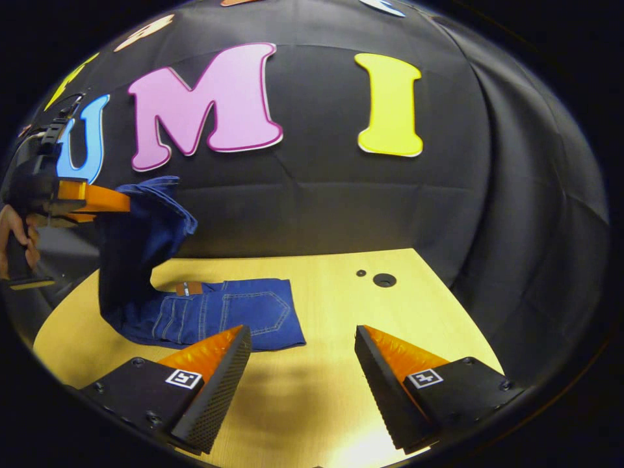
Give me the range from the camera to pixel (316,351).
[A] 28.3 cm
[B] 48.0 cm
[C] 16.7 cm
A
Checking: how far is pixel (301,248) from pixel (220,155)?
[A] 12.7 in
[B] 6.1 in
A
